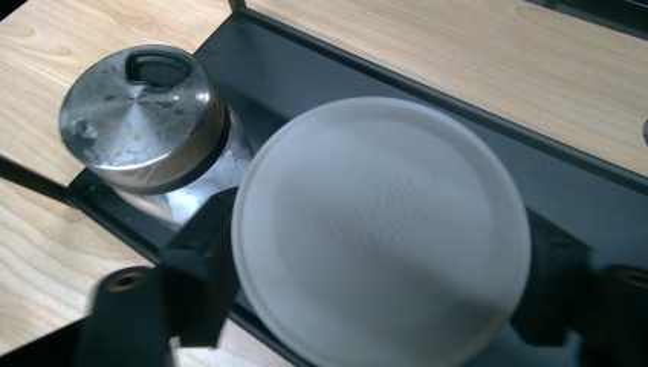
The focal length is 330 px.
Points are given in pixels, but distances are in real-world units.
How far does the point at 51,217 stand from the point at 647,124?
1.588 feet

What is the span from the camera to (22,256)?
0.248m

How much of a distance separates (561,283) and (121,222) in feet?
0.880

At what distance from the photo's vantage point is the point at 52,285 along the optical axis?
0.782 feet

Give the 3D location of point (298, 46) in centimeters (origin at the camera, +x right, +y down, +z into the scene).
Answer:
(-2.4, -13.1, 31.8)

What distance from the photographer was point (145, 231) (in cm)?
24.2

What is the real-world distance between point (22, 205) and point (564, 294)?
1.152ft

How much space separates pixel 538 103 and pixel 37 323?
16.56 inches

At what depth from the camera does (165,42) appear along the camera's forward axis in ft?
1.079

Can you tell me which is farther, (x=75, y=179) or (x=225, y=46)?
(x=225, y=46)

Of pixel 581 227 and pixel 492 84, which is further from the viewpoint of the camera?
pixel 492 84

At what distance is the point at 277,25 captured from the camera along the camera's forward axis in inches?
12.98

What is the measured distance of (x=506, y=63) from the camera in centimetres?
30.2

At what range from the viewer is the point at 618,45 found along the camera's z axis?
1.007 ft

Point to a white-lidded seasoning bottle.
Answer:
[379,230]

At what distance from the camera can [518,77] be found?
295mm

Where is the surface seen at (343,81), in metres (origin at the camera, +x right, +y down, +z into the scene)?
(0.018, -0.091, 0.298)

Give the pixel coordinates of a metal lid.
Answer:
[144,127]

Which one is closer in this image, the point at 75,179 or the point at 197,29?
the point at 75,179
